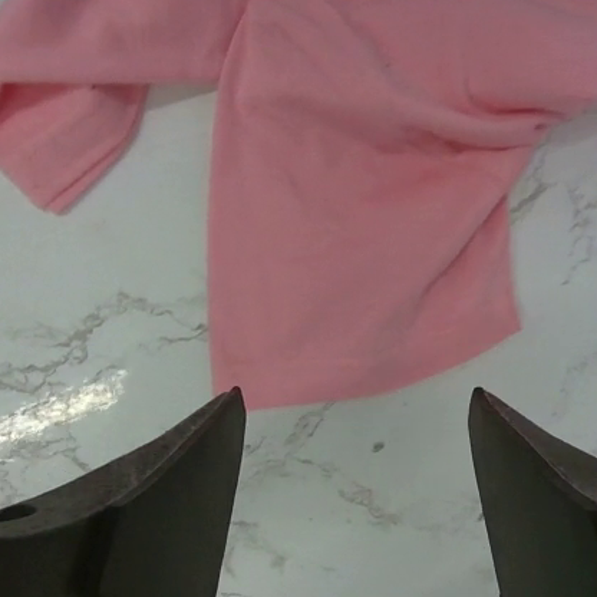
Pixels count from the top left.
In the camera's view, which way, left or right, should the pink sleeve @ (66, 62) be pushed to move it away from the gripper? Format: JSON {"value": "left"}
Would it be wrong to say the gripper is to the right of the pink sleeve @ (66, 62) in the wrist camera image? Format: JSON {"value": "no"}
